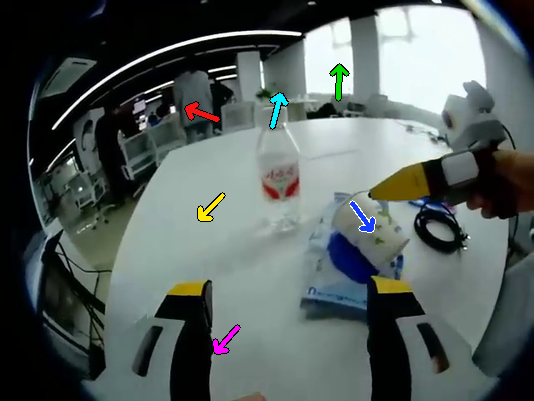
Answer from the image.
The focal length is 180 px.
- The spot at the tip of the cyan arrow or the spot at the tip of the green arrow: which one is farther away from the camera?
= spot at the tip of the cyan arrow
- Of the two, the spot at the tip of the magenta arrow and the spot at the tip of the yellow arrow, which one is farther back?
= spot at the tip of the yellow arrow
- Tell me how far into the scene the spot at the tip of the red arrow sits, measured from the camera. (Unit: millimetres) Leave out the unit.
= 1493
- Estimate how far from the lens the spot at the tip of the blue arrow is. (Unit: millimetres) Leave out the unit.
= 171
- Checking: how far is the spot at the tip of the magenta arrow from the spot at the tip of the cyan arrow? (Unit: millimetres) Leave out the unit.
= 6107
